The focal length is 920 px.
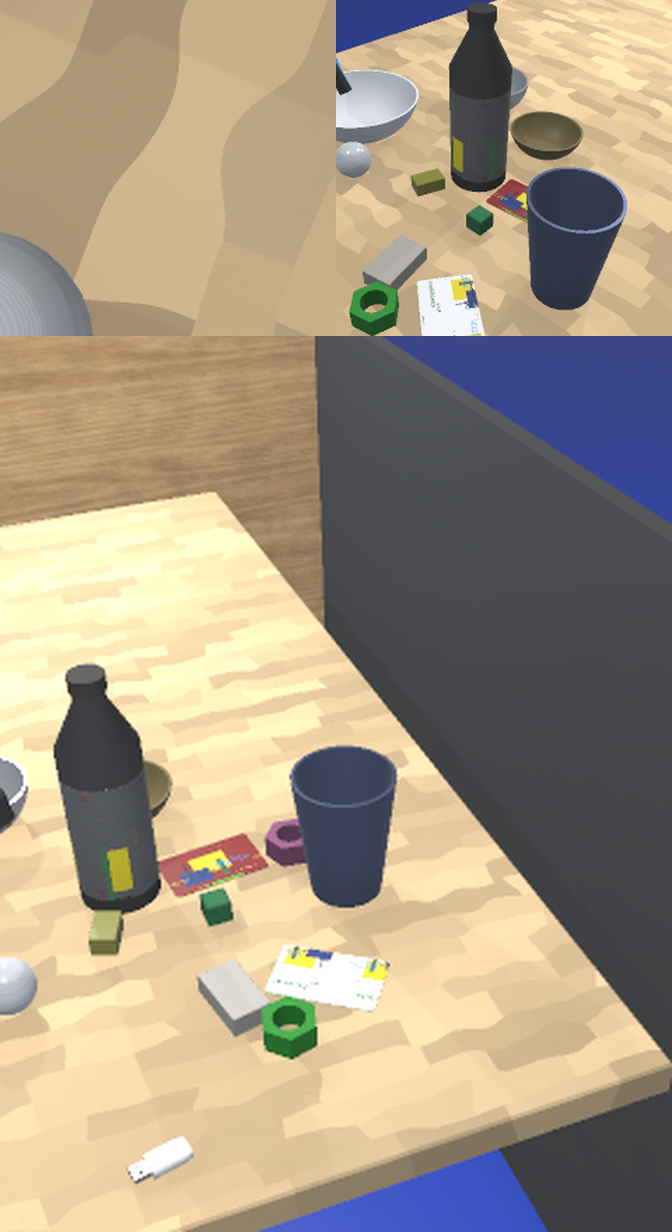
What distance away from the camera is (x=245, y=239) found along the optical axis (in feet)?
0.64

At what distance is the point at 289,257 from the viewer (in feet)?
0.64

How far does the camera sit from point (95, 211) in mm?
196

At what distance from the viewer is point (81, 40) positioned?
0.670 feet

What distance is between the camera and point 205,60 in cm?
20.4
